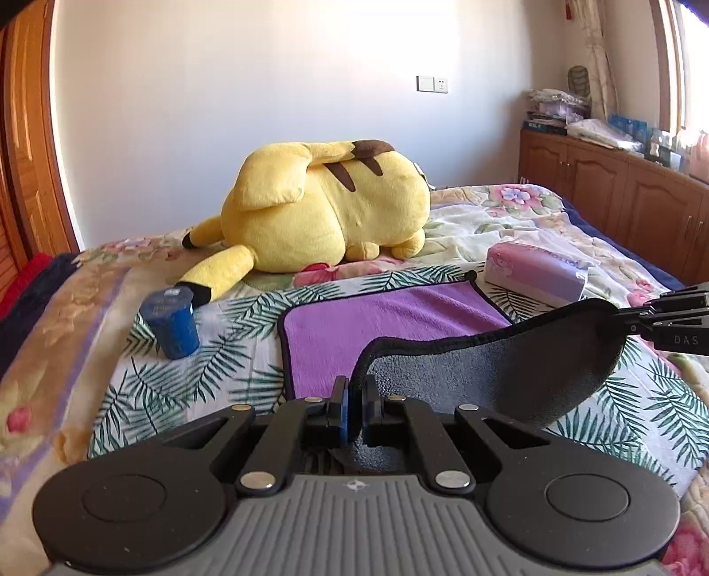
Let me know the depth of the bed at (186, 377). Report lengths in m.
0.320 meters
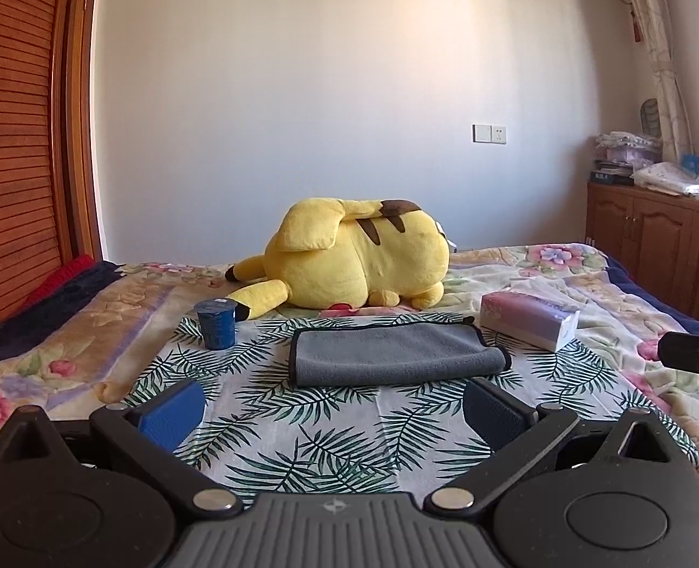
Let me know the depth of the dark blue cup at (217, 323). Report lengths in m.
0.580 meters
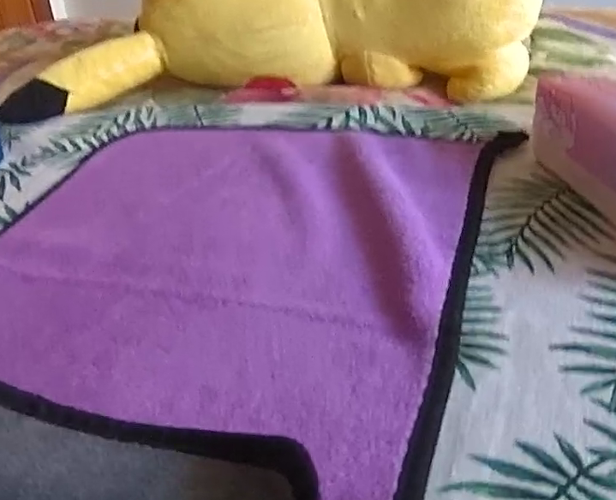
Let me know the depth of the spot at (215, 160). Report lengths in m.
0.408 meters
